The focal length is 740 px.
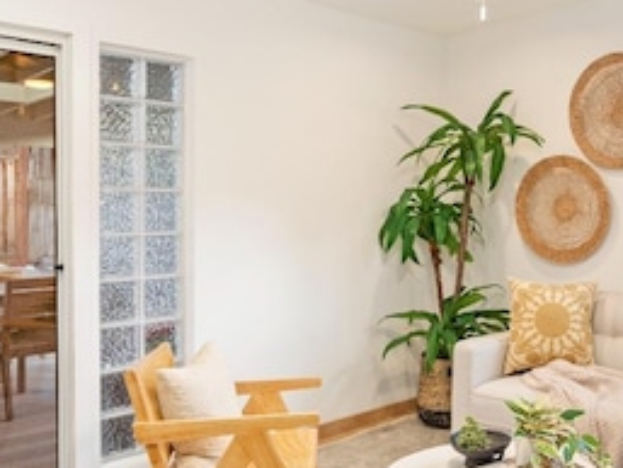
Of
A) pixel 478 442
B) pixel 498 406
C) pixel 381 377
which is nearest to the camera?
pixel 478 442

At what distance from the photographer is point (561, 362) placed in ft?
11.8

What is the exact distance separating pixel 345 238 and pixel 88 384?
5.60ft

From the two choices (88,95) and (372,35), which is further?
(372,35)

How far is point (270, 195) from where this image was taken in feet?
14.2

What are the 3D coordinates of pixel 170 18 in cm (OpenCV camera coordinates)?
(-63, -103, 399)

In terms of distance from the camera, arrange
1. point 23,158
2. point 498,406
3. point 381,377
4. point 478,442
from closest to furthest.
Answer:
point 478,442
point 498,406
point 23,158
point 381,377

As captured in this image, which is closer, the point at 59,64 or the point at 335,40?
the point at 59,64

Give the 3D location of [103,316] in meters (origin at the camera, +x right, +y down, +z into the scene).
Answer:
(-0.96, 0.42, 3.86)

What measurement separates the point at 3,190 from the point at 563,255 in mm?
3018

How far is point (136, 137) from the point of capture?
399 cm

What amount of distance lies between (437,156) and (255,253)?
1526mm

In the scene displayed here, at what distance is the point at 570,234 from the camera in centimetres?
420

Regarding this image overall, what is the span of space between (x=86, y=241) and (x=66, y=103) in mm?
610

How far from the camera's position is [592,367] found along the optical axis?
3554 mm

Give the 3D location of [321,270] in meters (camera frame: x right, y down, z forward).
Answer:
(0.08, 0.23, 4.56)

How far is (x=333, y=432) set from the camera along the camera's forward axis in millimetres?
4523

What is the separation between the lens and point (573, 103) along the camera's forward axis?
165 inches

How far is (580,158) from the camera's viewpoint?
418 cm

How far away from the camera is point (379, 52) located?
4834 mm

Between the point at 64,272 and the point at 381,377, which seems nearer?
the point at 64,272

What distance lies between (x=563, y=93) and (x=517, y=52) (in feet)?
1.55

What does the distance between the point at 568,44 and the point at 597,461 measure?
2.87 metres
